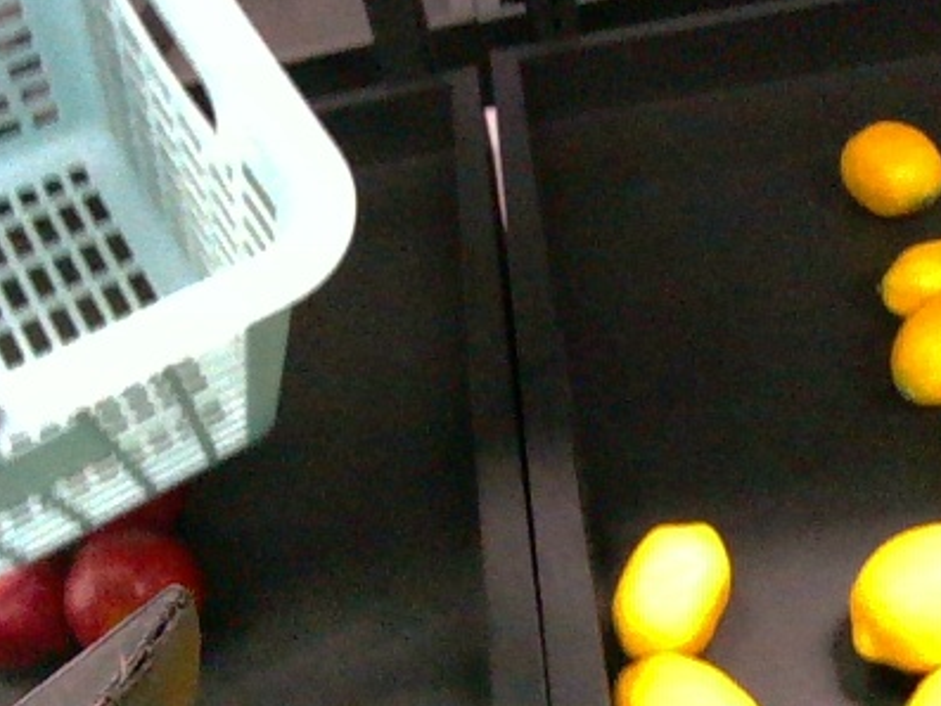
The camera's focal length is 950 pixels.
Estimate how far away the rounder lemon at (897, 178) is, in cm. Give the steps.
Real span ≈ 7.7 cm
Edges: (870, 125), (914, 212)
Span in pixels = √((914 − 870)² + (212 − 125)²) = 97 px
Depth = focal length × real span ÷ span in pixels = 950 × 7.7 ÷ 97 = 75.4 cm
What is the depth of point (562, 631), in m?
0.46
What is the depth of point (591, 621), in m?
0.46
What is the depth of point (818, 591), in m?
0.51
